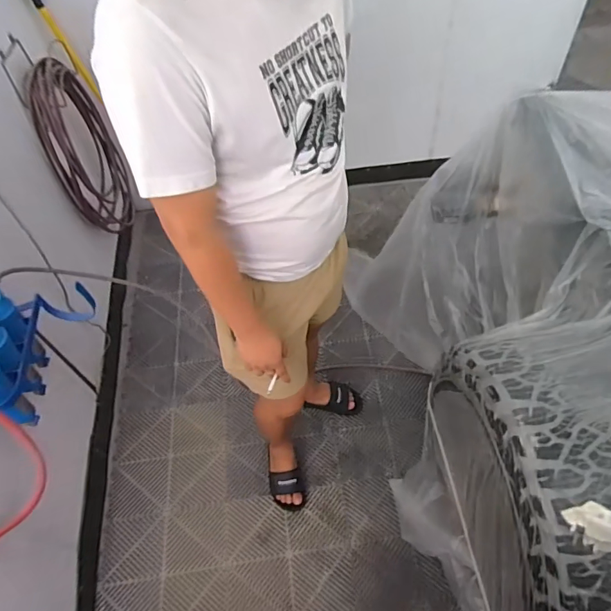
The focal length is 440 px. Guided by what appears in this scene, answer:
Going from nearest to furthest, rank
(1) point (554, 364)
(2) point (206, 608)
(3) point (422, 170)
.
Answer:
(1) point (554, 364), (2) point (206, 608), (3) point (422, 170)

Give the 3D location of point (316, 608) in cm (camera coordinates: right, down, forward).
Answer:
(3.5, 95.6, 129.9)

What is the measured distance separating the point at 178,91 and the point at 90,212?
1.593 m

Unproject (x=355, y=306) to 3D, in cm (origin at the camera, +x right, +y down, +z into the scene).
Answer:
(25.3, 1.6, 213.7)

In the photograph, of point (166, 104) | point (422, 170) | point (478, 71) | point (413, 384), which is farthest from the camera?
point (422, 170)

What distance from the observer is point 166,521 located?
1.509 m

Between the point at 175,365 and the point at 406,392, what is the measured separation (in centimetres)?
99.0

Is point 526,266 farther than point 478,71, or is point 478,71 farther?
point 478,71

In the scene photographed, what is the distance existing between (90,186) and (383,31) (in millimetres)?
1507

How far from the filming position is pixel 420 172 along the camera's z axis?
2645 mm

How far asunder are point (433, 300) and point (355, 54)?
144.4 centimetres

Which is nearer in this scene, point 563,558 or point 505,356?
point 563,558

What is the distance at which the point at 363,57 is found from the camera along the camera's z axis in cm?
230.4

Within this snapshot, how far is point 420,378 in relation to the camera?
1.750m

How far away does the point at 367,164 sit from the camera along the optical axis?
2.626 meters

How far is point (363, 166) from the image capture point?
2633 mm

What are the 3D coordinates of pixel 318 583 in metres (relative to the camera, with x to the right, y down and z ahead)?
(0.044, 0.902, 1.340)

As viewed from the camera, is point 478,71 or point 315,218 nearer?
point 315,218

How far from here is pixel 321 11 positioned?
0.761m

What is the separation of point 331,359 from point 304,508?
604 millimetres

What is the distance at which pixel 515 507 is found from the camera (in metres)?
0.741

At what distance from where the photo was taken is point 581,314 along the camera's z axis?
99.4 cm

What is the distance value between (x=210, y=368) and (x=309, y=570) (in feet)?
2.927
